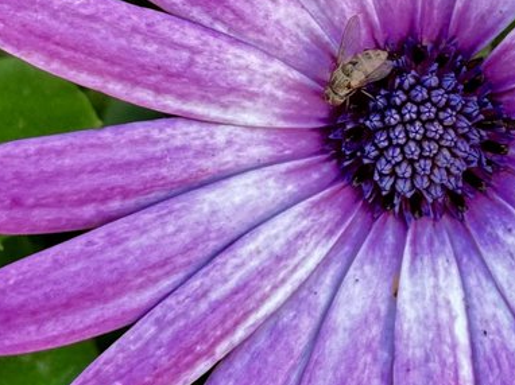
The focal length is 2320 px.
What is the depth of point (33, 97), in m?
0.168
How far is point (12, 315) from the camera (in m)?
0.139
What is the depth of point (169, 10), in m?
0.146
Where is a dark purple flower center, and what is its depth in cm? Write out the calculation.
Pixel: (421, 132)
Endpoints: (360, 190), (483, 73)
Size in pixels = √((483 − 360)² + (190 − 73)²) = 170 px
Real size ≈ 1.2 cm
Distance from the camera = focal length × real size ÷ size in pixels = 2320 × 1.2 ÷ 170 = 16.4 cm
